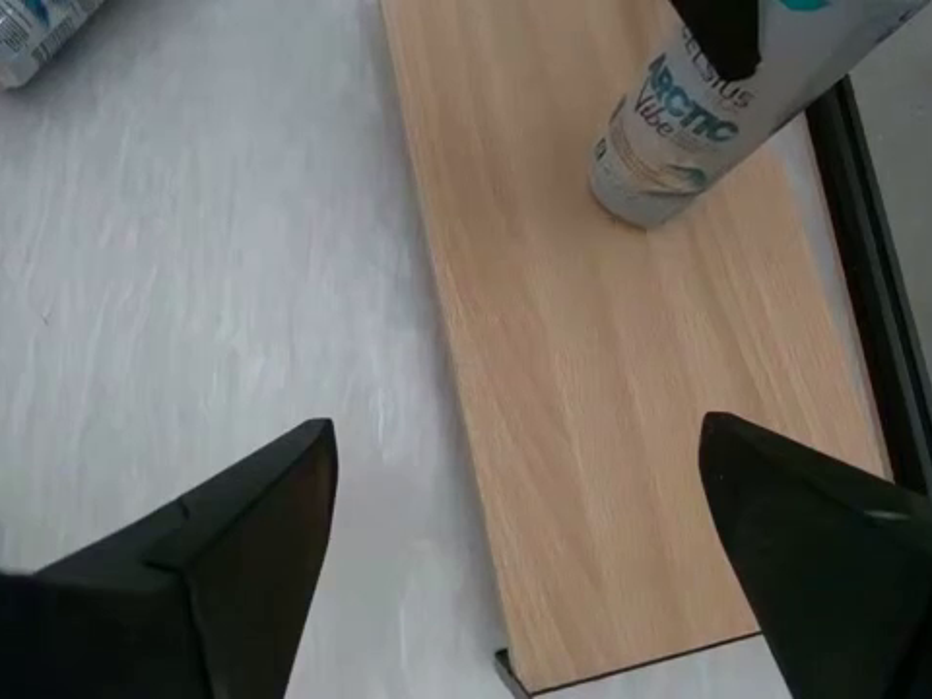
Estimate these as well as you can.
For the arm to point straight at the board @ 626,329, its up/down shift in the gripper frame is 43 millimetres down.
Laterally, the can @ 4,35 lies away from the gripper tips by 229 millimetres to the left.
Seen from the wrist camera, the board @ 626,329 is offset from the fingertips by 69 millimetres to the right.
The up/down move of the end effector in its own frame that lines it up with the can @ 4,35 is 91 millimetres up.
